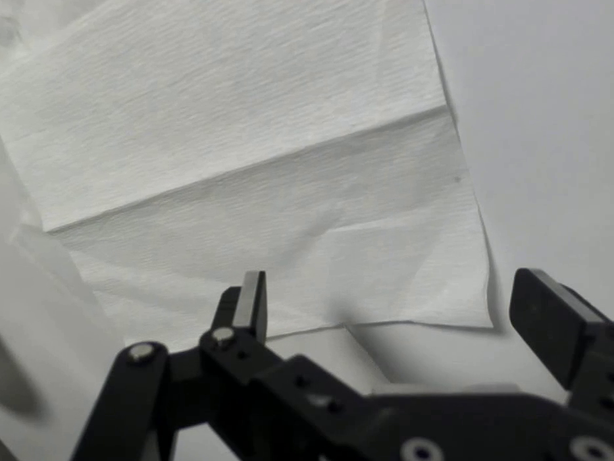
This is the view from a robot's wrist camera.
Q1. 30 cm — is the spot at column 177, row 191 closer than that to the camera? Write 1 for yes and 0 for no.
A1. 1

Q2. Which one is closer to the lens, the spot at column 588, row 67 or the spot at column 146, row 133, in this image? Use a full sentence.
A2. Of the two, the spot at column 588, row 67 and the spot at column 146, row 133, the one nearest the camera is the spot at column 588, row 67.

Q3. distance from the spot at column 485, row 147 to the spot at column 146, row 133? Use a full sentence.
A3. The 3D distance between the spot at column 485, row 147 and the spot at column 146, row 133 comes to 13.2 cm.

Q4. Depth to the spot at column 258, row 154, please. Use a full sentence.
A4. The depth of the spot at column 258, row 154 is 17.7 cm.

